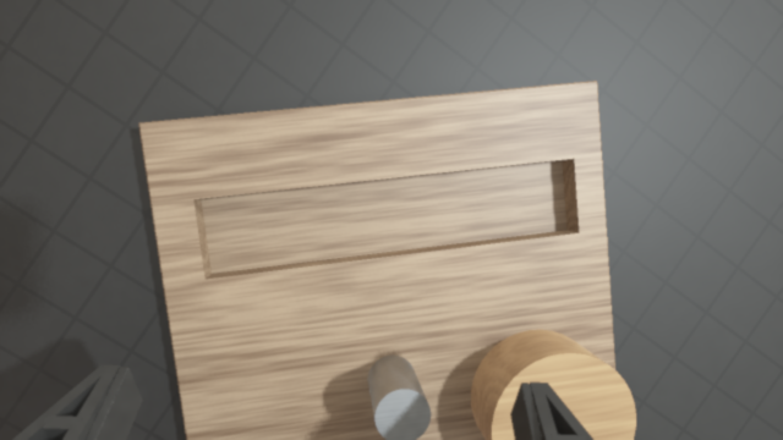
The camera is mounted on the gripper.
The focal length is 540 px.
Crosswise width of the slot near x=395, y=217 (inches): 1.0
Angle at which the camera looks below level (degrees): 82
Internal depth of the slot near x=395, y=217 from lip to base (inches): 0.4
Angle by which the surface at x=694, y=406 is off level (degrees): 0
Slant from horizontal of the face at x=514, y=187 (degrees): 0
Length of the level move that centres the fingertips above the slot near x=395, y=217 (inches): 1.7
